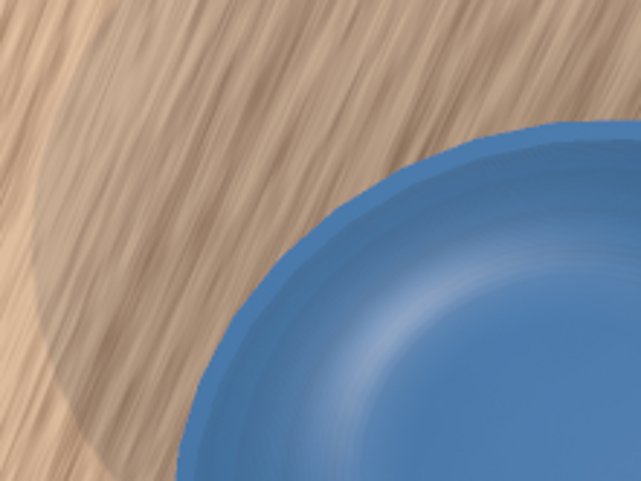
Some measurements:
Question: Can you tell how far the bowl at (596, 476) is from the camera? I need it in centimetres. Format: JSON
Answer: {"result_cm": 24.7}

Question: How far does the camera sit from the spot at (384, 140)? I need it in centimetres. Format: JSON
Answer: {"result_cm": 23.7}

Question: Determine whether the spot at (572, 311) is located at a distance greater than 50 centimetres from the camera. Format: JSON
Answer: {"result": false}

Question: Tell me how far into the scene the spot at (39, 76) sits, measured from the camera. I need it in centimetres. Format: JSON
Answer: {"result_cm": 23.6}

